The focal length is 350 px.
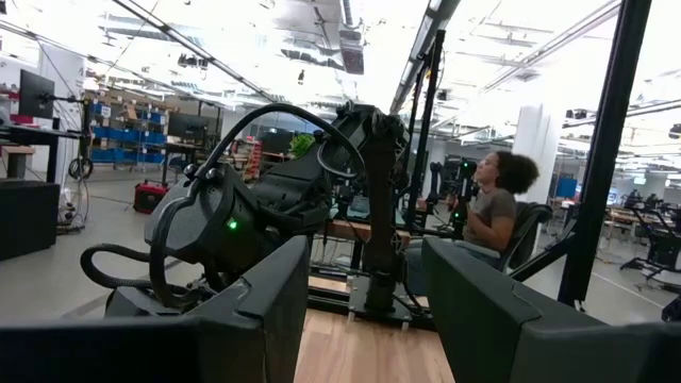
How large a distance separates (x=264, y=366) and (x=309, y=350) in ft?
1.75

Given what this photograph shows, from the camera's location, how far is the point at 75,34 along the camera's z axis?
449.9 cm

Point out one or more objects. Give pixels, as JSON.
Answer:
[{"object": "person", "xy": [495, 213]}]

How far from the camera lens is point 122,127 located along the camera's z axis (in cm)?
508.3

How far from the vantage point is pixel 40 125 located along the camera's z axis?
3411mm

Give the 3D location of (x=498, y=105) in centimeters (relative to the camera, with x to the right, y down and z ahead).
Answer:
(227.2, -128.5, 499.8)

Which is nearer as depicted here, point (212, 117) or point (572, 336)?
point (572, 336)

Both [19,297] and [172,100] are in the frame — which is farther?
[172,100]

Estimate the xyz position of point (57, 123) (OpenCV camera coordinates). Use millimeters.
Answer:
(-2980, -732, 3561)

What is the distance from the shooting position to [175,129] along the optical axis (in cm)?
529.3

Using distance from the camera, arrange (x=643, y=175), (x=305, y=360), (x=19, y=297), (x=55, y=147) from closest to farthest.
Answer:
(x=305, y=360), (x=19, y=297), (x=55, y=147), (x=643, y=175)

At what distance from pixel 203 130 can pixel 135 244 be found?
258.1 cm

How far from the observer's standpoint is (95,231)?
3423mm

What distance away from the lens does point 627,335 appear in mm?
40

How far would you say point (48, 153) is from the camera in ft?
11.44

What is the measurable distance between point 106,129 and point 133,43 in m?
1.34

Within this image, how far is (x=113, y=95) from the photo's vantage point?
198.18 inches

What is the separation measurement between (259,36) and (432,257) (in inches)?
213.45
